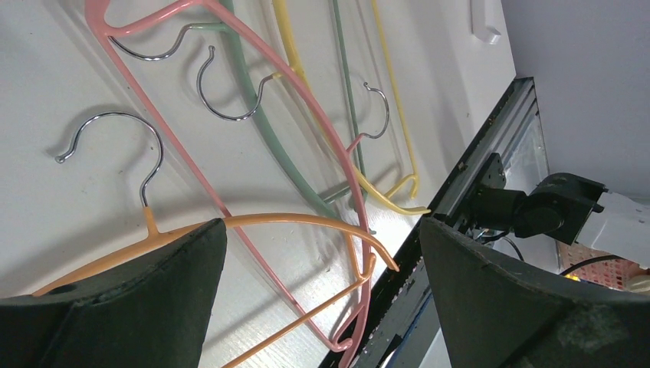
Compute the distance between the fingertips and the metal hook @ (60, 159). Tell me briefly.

That's about 0.158 m.

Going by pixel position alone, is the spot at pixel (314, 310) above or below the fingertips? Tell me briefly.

In the image, the spot at pixel (314, 310) is below the fingertips.

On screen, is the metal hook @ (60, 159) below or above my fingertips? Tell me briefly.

The metal hook @ (60, 159) appears above the fingertips in the photo.

